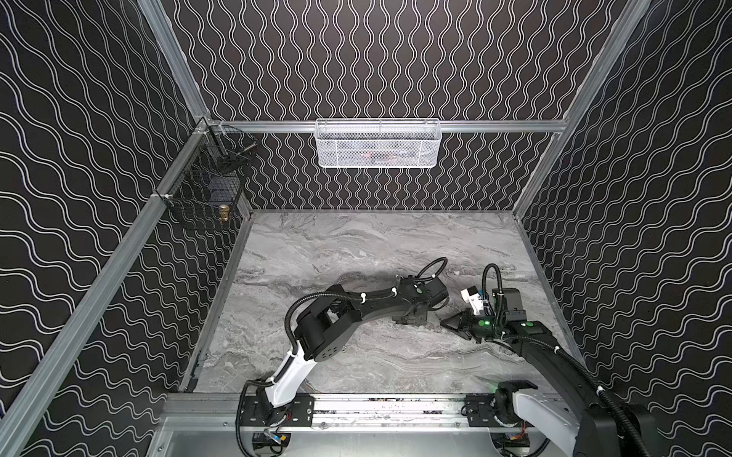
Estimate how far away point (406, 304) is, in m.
0.636
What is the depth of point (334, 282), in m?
1.010
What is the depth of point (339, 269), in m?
1.038
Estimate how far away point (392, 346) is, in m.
0.870
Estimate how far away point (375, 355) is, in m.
0.853
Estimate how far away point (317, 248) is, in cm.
110.1
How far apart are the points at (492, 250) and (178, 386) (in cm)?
113.6
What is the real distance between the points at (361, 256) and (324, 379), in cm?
43.8
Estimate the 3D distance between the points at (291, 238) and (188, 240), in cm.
36.1
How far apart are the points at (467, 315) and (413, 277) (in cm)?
18.9
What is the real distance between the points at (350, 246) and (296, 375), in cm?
58.9
